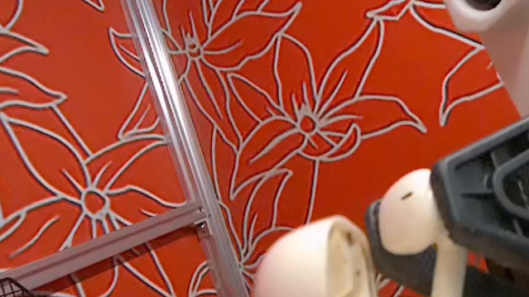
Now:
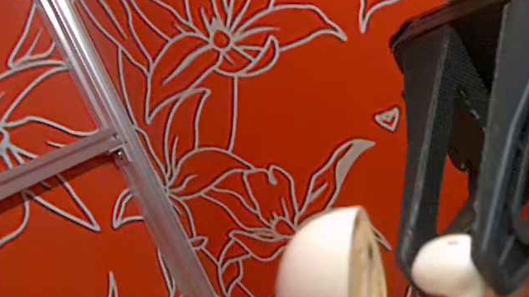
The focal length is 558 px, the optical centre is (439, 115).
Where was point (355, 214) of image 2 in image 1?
moved
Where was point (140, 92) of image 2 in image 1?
[228, 169]
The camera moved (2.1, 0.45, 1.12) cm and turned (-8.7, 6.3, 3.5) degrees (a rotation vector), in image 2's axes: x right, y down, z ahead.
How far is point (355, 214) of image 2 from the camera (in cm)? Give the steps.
In image 1: it moved, so can't triangulate
Depth ≈ 8.9 cm
